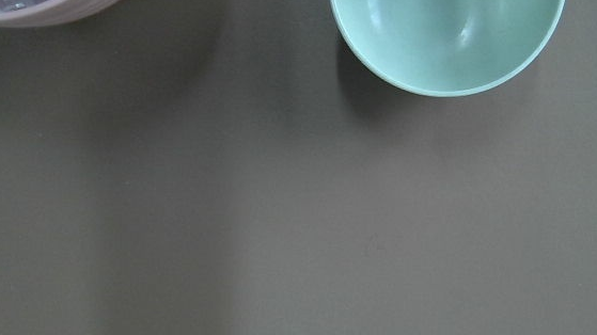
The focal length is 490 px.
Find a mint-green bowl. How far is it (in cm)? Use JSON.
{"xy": [446, 13], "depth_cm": 33.1}
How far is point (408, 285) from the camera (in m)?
0.349
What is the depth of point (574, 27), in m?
0.339
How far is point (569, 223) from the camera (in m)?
0.348
